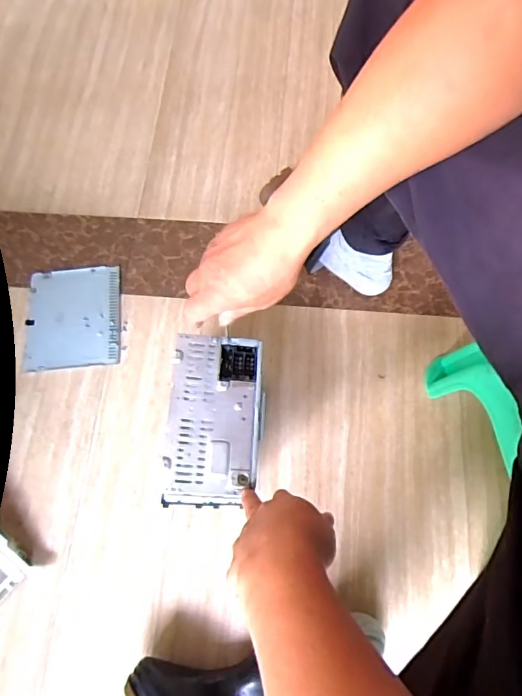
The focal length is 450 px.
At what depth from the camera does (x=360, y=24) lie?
1.105ft

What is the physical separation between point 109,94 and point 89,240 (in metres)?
0.353

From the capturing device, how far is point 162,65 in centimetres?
93.2

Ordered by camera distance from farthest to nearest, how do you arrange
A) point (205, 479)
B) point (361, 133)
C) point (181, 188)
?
point (181, 188) → point (205, 479) → point (361, 133)

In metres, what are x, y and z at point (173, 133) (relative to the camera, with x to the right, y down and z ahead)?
(-0.169, -0.417, 0.869)

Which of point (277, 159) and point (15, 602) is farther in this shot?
point (277, 159)

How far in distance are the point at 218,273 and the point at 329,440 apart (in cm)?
39.1

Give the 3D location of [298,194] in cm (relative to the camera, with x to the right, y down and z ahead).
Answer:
(2.8, -11.4, 33.4)

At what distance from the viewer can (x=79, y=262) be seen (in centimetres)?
79.6

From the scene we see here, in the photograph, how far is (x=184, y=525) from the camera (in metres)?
0.668

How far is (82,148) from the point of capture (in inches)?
33.53

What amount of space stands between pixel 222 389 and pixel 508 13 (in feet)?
1.301

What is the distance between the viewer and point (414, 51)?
0.897 ft

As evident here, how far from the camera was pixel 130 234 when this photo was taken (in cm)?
80.5

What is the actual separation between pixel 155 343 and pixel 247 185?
346 mm

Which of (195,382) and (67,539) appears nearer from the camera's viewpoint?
(195,382)

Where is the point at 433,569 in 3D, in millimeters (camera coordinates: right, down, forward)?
(240, 308, 622)

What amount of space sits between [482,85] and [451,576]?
60.2 cm

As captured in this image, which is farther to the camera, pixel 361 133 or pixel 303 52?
pixel 303 52

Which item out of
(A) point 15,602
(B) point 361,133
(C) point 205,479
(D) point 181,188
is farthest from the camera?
(D) point 181,188

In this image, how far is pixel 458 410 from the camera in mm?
693

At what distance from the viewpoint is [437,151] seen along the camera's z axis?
308 millimetres

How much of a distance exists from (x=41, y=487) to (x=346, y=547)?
0.466 meters
